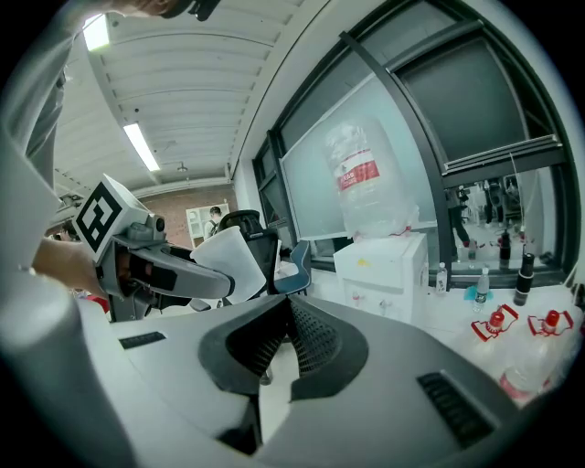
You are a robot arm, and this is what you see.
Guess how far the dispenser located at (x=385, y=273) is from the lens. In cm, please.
35.8 centimeters
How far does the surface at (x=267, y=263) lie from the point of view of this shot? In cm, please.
86.6 centimeters
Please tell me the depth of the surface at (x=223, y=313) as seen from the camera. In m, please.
0.068 meters
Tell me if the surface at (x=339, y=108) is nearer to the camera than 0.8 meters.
No
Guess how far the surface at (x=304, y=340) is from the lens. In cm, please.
7.6 centimeters
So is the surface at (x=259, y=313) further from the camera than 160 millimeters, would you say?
No
